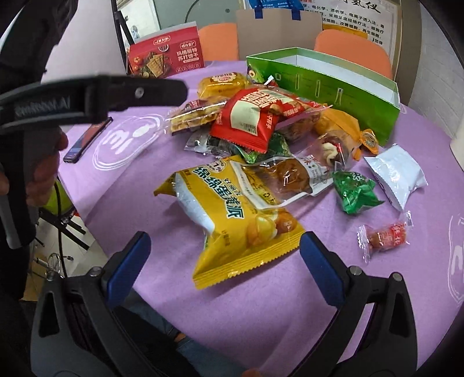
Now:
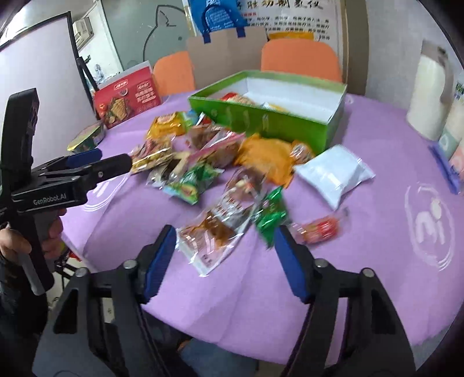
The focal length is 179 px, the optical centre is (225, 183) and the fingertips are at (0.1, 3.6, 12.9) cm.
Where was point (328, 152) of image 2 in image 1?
[392, 151]
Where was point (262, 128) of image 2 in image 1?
[334, 100]
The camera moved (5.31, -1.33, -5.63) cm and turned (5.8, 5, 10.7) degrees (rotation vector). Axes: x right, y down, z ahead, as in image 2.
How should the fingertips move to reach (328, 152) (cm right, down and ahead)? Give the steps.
In image 1: (392, 151)
Lens distortion: too large to triangulate
Depth ≈ 20.1 cm
Right of the camera ≈ 13.3 cm
Down from the camera ≈ -4.0 cm
Offset = (right, down, depth) - fingertips = (13.3, -4.0, 20.1) - (0.1, 3.6, 12.9) = (13.2, -7.6, 7.2) cm
Between the fingers? no
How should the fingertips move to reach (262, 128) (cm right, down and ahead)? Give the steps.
In image 1: (334, 100)
Lens distortion: too large to triangulate
Depth ≈ 25.5 cm
Right of the camera ≈ 5.6 cm
Down from the camera ≈ -8.4 cm
Offset = (right, down, depth) - fingertips = (5.6, -8.4, 25.5) - (0.1, 3.6, 12.9) = (5.5, -12.0, 12.6) cm
Between the fingers? no
